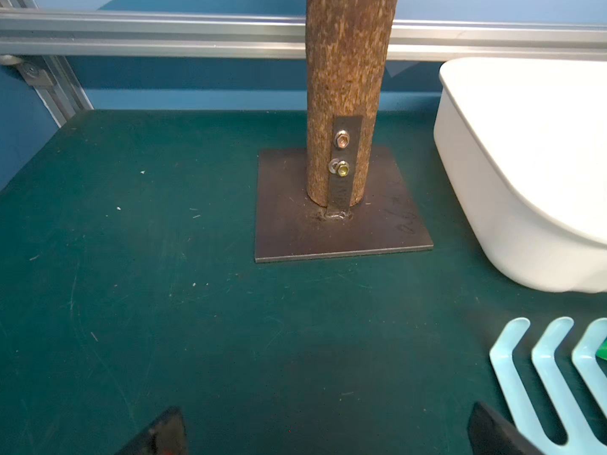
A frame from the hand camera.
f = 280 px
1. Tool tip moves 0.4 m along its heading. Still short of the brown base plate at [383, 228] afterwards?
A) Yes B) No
B
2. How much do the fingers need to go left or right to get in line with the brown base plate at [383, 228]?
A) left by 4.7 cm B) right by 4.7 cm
B
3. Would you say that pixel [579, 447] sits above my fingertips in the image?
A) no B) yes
A
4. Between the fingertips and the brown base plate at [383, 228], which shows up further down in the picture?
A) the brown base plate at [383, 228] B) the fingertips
B
